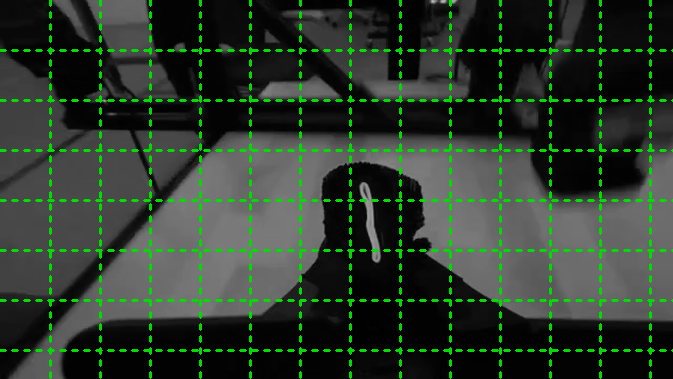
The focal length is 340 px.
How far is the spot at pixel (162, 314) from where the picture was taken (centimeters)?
The spot at pixel (162, 314) sits about 26.1 cm away.
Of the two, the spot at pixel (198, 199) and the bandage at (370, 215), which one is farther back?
That's the spot at pixel (198, 199).
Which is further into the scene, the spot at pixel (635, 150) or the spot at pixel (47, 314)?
My answer is the spot at pixel (47, 314).
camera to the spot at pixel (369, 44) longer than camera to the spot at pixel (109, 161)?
yes
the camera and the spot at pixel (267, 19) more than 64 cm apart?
no
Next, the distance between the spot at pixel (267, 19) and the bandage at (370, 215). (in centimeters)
About 36.3 cm apart.
